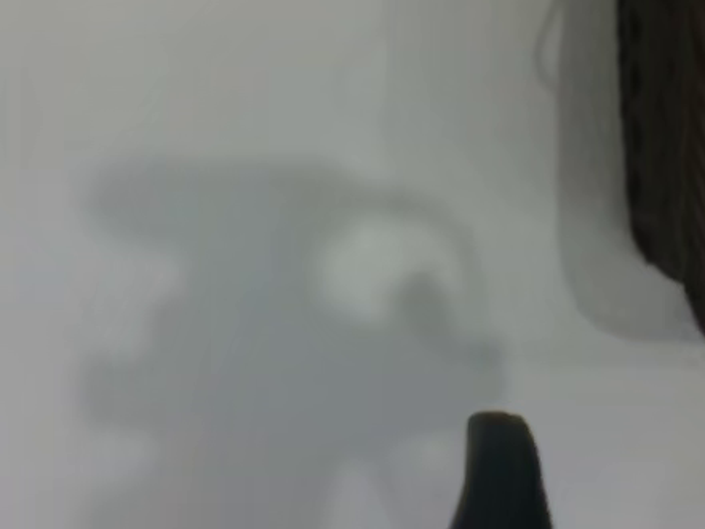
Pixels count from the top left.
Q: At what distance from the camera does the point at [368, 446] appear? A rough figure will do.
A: ~39 centimetres
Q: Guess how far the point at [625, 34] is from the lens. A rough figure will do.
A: ~36 centimetres
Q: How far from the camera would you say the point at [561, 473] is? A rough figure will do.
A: ~39 centimetres
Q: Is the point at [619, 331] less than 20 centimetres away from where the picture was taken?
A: nope
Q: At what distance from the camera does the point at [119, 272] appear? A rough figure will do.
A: ~38 centimetres
